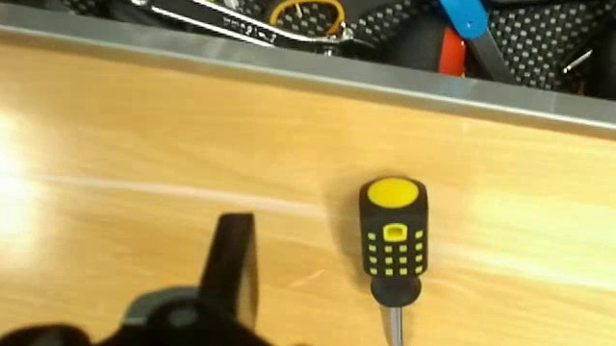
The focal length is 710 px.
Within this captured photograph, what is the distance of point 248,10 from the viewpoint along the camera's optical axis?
43.5 centimetres

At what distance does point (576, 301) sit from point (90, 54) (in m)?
0.27

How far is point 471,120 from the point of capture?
0.33 metres

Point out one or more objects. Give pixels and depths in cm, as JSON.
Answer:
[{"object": "chunky handle", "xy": [396, 238], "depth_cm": 32.6}]

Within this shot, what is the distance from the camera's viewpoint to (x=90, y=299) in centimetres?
38.4

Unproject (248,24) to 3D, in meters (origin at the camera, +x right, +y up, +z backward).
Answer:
(-0.035, 0.088, -0.430)

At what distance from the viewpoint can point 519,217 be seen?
343mm

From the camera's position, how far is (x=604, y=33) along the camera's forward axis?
41.2 centimetres

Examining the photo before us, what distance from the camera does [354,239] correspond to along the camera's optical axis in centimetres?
35.7

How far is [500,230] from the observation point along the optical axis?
346 mm

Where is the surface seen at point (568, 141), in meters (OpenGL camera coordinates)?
(0.122, 0.015, -0.326)

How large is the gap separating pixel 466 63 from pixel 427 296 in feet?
0.49

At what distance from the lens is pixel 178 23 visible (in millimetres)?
430

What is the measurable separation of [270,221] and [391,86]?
3.60 inches

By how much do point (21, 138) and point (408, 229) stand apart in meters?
0.19
